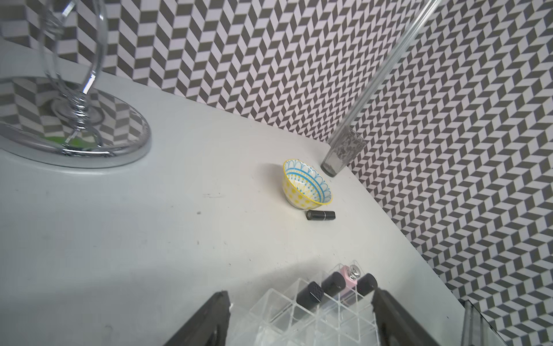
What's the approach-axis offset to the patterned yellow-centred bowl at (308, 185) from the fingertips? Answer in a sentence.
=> Along the gripper's pointing direction, the patterned yellow-centred bowl lies ahead of the fingertips by 34 cm.
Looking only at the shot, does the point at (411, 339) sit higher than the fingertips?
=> No.
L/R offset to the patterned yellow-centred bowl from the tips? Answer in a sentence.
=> To line the gripper up with the patterned yellow-centred bowl, it needs to move 4 cm right.
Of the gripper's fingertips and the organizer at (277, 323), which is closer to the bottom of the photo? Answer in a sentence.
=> The organizer at (277, 323) is nearer the bottom of the photo than the gripper's fingertips.
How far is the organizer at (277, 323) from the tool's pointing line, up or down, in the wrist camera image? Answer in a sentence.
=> The gripper's vertical error to the organizer, expressed in its own frame, is 15 cm down.
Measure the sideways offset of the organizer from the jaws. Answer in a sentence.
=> I need to move sideways to line up with the organizer, and the move is 2 cm left.
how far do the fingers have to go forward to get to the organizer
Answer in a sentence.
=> Depth-wise, along the approach, the organizer lies in front of the fingers by 7 cm.
